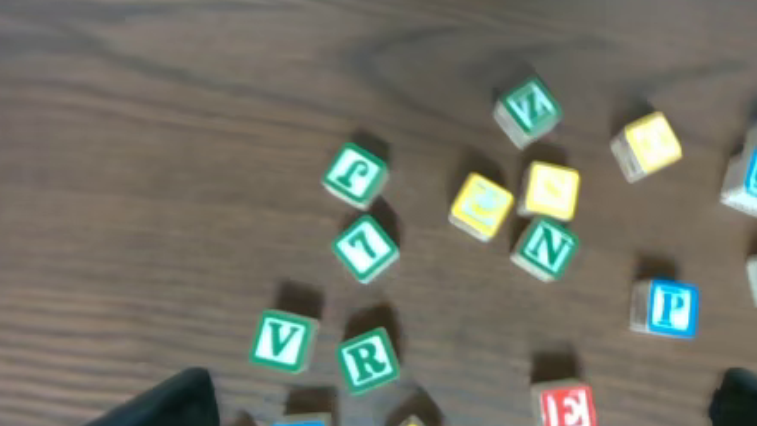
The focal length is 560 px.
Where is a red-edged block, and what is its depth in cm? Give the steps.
Position in the image: (563, 399)
Edge pixels: (539, 416), (595, 408)
Apparent size = sqrt((595 - 539)^2 + (416 - 408)^2) = 57 px
Actual size ≈ 3.4 cm
Distance = focal length * actual size / apparent size = 560 * 3.4 / 57 = 33.4 cm
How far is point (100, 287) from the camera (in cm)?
34.8
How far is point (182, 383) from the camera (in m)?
0.09
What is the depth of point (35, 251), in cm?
34.9
